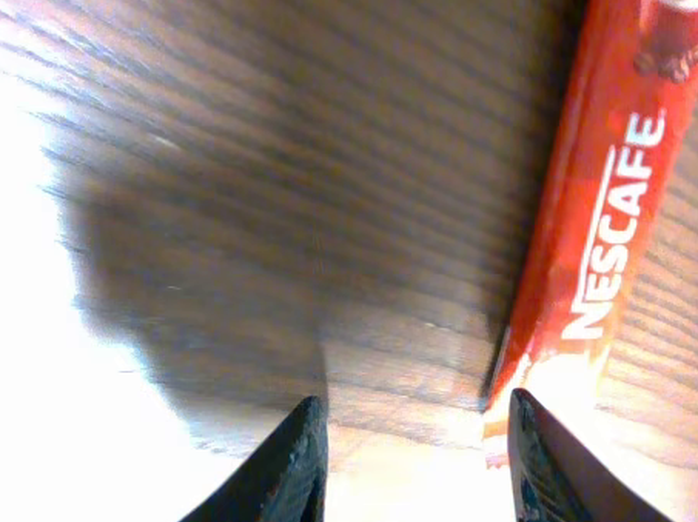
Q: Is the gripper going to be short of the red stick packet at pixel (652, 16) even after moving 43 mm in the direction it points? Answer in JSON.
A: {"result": false}
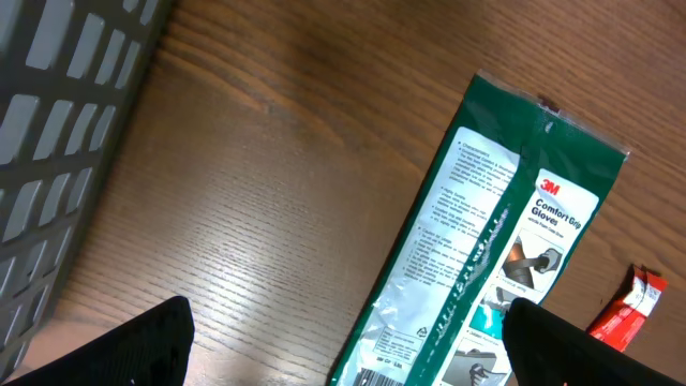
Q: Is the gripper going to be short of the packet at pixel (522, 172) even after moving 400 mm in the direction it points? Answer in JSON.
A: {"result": false}
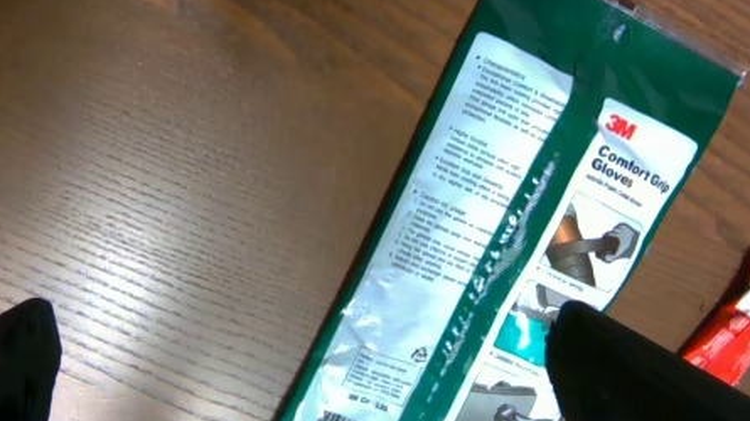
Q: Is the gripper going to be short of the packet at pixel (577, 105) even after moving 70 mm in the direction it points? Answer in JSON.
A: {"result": true}
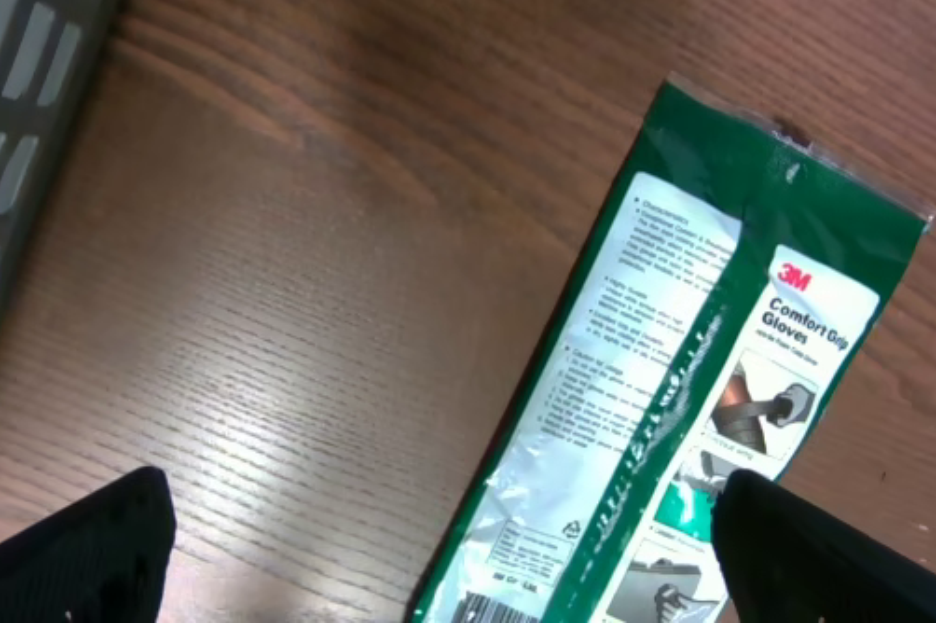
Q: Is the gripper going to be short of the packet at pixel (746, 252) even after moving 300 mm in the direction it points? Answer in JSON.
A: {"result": false}
